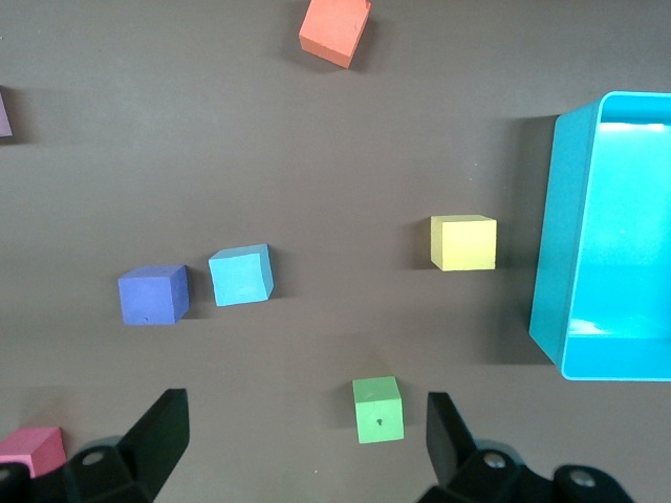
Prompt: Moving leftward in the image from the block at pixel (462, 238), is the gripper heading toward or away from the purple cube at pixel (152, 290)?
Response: Toward

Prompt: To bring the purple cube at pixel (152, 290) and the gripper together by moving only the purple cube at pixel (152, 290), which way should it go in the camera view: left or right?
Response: Right

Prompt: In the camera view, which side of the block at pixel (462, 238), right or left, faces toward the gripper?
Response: Left

